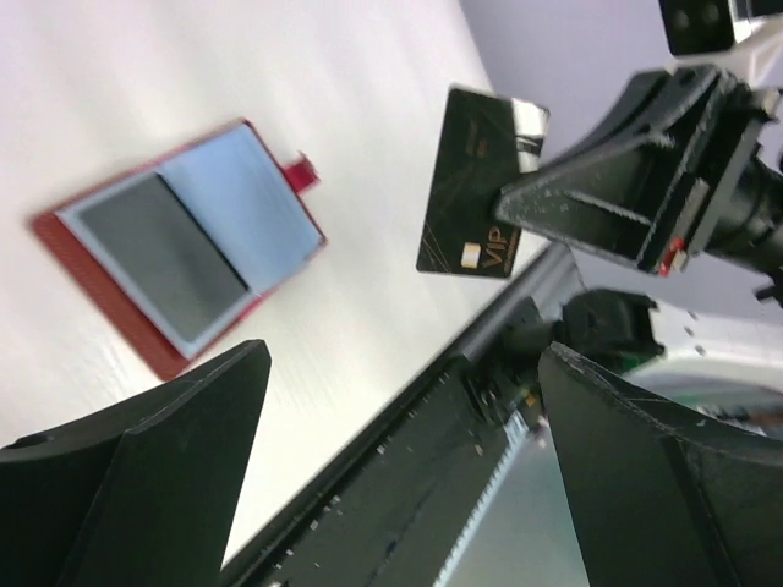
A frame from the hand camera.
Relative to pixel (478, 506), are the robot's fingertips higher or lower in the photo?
Higher.

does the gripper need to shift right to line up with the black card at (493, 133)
yes

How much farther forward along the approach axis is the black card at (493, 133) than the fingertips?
About 0.116 meters.

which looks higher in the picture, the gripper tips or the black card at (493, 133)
The black card at (493, 133).

